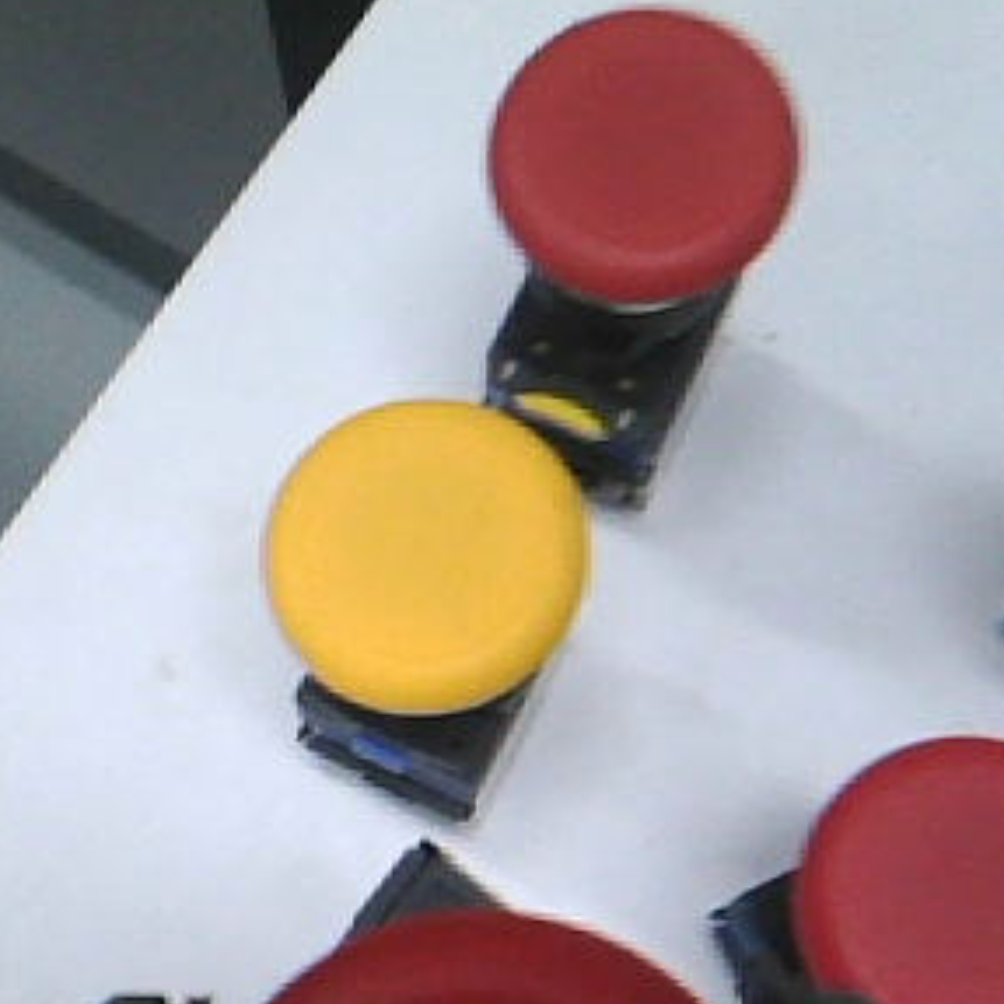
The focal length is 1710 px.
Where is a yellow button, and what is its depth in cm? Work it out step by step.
Location: (425, 533)
Edge pixels: (267, 557), (589, 557)
Size in the image = 589 - 267 = 322 px
Physical size ≈ 3.8 cm
Depth = focal length * physical size / size in the image = 1710 * 3.8 / 322 = 20.2 cm
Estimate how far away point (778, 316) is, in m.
0.286
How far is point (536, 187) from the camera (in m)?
0.209
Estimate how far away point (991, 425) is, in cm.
28.1
